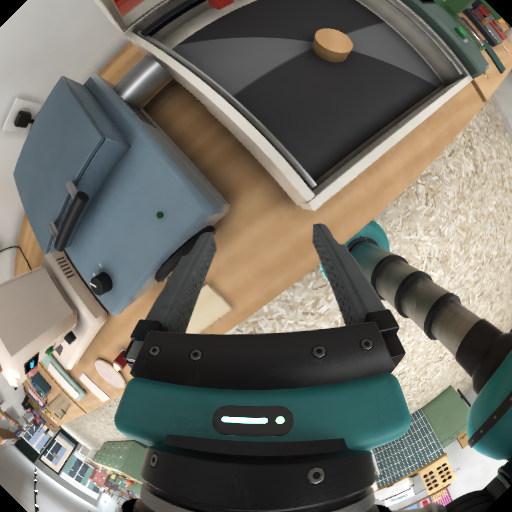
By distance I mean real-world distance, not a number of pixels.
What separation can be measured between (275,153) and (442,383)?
130.60 inches

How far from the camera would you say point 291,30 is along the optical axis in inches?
7.77

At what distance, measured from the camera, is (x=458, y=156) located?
37.48 inches

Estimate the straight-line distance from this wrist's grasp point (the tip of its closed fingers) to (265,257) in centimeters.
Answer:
18.7

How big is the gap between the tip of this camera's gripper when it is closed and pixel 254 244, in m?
0.18

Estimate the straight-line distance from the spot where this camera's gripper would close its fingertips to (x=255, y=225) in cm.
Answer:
17.7

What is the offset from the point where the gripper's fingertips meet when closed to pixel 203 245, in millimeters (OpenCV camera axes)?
(-44, 8, -22)

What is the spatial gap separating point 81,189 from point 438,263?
6.383 feet

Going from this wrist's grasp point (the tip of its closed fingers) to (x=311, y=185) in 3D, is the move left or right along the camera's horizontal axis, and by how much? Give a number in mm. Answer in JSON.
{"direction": "right", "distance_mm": 55}

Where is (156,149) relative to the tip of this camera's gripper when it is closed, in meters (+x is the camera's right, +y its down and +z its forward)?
(-0.121, -0.108, 0.031)

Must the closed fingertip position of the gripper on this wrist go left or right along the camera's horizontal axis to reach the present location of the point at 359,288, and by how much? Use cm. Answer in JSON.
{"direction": "right", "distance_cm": 4.2}

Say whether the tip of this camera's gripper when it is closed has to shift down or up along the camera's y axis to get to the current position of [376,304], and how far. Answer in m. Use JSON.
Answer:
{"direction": "down", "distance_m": 0.037}

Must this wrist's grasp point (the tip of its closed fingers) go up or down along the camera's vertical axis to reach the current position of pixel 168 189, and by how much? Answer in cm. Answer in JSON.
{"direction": "up", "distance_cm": 5.8}

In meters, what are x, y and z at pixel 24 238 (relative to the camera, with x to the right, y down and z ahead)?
(-0.807, -0.061, 0.389)

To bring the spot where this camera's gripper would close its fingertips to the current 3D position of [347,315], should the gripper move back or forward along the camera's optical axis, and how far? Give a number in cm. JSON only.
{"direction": "back", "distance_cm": 8.0}

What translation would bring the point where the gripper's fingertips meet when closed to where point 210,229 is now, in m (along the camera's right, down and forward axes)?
(-0.067, -0.020, 0.103)

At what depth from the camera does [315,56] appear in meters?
0.21

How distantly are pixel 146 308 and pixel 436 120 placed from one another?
2.507 feet

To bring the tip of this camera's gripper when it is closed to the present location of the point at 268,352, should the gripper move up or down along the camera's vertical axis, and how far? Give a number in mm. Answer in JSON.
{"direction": "down", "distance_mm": 44}

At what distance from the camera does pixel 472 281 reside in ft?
3.93
